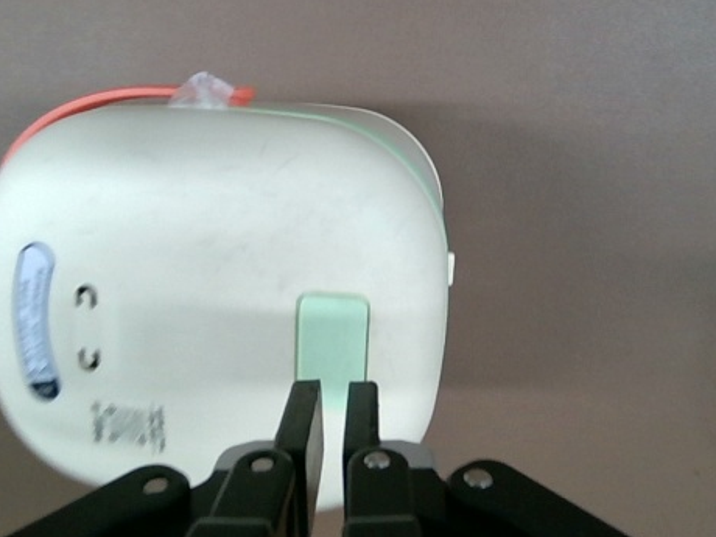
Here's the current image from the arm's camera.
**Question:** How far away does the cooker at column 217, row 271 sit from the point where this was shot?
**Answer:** 21.6 centimeters

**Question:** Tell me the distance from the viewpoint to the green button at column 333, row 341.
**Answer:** 21.7 centimeters

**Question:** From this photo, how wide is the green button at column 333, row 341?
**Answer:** 2.5 centimeters

